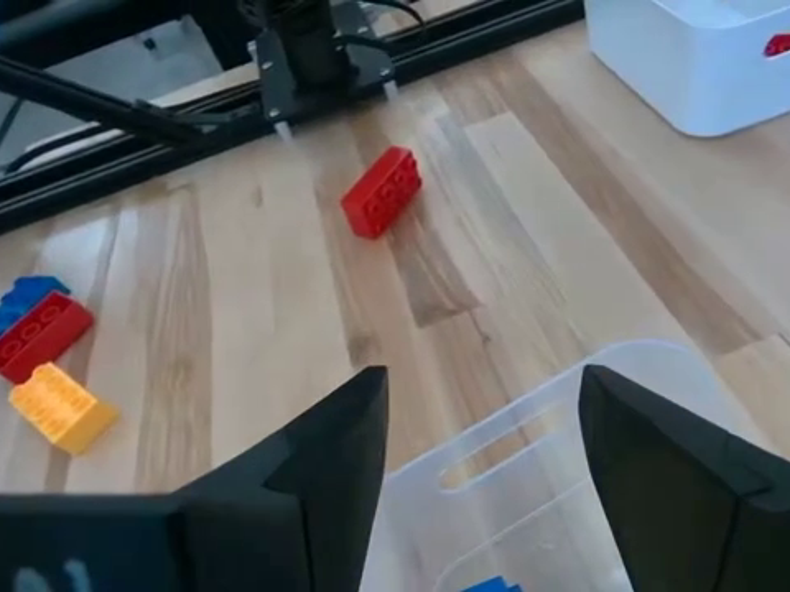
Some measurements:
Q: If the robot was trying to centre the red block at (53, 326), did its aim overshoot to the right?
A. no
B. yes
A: B.
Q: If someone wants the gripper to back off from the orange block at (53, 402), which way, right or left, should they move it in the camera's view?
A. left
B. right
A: B.
